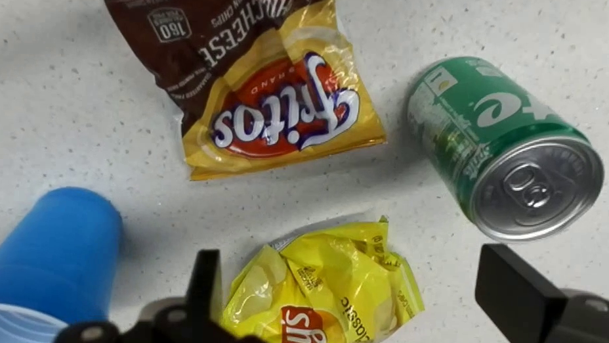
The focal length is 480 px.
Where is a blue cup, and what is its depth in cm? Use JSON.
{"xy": [59, 257], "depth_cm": 24.8}
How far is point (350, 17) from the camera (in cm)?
25.9
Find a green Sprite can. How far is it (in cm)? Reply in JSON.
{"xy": [491, 125], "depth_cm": 20.6}
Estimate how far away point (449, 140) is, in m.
0.225
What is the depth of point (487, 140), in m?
0.202
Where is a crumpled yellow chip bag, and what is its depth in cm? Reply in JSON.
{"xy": [327, 288], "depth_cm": 33.3}
